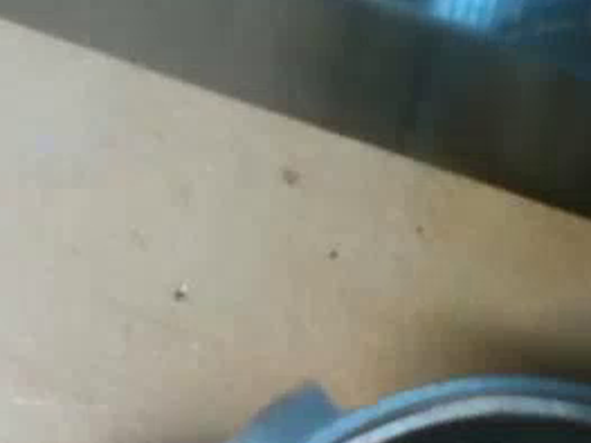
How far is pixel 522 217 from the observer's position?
0.153 m

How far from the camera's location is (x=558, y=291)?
0.151 metres

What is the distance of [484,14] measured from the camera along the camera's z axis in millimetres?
103

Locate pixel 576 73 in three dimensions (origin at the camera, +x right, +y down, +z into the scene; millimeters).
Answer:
(21, -11, 103)

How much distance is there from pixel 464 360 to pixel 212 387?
0.028m

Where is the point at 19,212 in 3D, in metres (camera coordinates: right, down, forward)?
(-0.031, -0.001, 0.158)

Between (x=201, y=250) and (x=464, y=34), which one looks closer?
(x=464, y=34)

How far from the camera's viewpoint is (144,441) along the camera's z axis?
0.153m

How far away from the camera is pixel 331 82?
0.392ft

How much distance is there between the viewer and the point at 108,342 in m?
0.155

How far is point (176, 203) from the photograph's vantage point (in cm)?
15.6

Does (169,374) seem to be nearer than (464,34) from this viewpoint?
No

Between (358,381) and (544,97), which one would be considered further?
(358,381)

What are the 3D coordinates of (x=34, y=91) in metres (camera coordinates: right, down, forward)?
(-0.029, -0.015, 0.159)

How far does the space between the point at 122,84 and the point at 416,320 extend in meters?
0.043

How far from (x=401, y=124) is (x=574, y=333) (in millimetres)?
40

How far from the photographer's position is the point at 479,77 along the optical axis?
10.9cm

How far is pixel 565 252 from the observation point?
0.152 metres

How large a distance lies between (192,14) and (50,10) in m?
0.019

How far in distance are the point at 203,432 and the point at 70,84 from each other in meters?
0.042

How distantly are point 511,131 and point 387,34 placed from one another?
17 millimetres
